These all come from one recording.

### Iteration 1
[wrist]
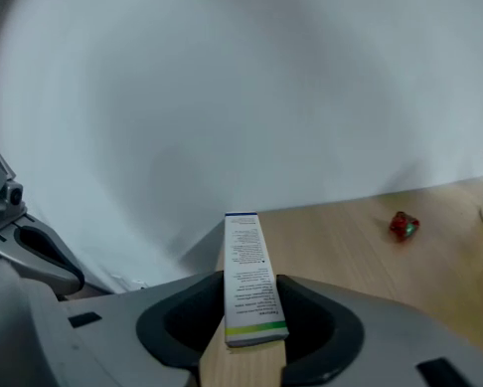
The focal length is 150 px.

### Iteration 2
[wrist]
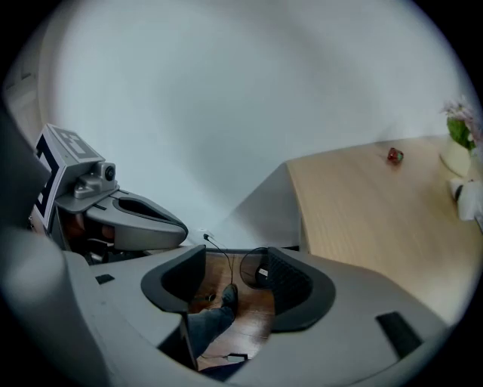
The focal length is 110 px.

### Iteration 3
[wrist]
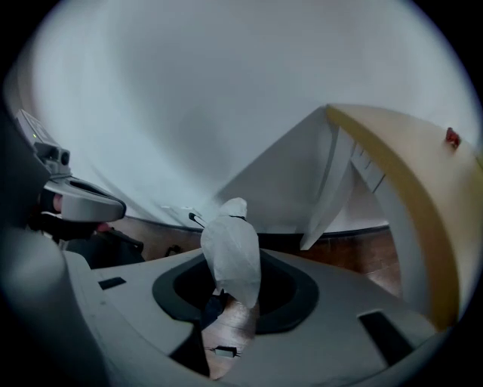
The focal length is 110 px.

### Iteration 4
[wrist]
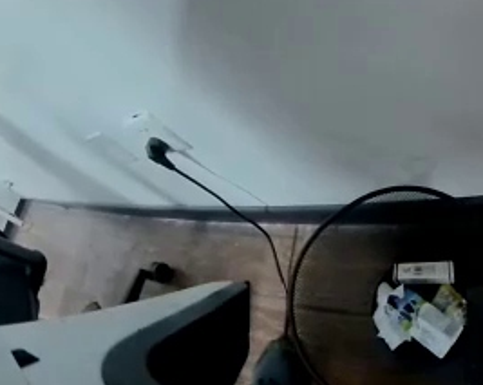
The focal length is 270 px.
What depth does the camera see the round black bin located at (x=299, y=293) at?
55.6 centimetres
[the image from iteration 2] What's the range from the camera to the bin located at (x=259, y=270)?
72.6 centimetres
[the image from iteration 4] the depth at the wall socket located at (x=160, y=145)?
45.8 centimetres
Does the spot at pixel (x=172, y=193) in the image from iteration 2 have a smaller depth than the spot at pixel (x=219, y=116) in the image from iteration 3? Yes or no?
no
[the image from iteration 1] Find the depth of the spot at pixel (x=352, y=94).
17.6 centimetres
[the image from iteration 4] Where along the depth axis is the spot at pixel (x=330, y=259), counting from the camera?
54.1 centimetres
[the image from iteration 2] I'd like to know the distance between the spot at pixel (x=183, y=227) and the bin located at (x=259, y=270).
83.3 centimetres
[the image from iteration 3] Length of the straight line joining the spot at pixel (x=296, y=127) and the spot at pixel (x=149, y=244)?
142.4 centimetres
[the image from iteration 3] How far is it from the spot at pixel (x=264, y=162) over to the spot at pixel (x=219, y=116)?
15.1 centimetres
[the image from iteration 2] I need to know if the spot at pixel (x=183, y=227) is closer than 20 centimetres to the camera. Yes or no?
yes
